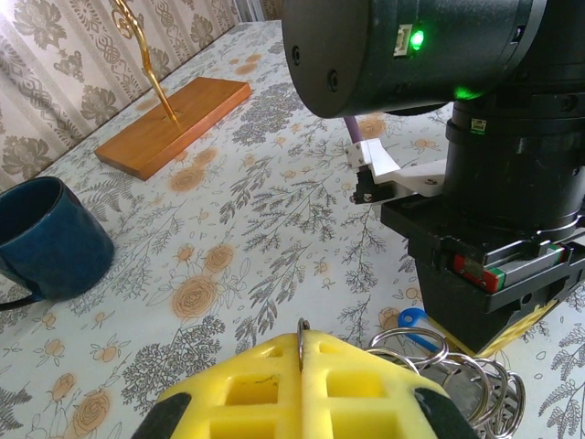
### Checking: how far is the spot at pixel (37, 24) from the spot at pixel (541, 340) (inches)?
27.2 inches.

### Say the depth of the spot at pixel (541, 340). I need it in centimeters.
21.4 centimeters.

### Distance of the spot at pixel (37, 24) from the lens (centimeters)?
50.4 centimeters.

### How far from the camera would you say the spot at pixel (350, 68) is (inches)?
3.7 inches.

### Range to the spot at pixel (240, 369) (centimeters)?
7.3 centimeters.

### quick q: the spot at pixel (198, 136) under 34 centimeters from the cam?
No.

